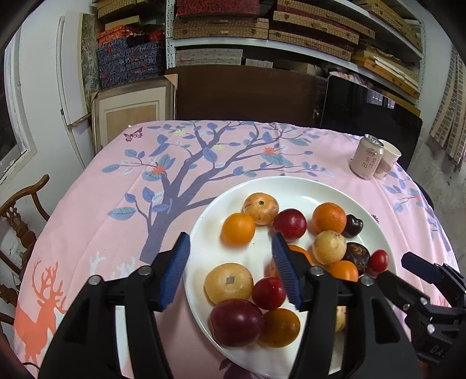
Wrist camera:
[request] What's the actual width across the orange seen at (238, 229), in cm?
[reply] 3.7 centimeters.
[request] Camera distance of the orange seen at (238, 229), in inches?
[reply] 7.4 inches.
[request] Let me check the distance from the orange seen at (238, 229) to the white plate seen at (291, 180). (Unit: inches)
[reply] 4.7 inches.
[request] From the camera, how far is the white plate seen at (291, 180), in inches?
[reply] 10.1 inches.
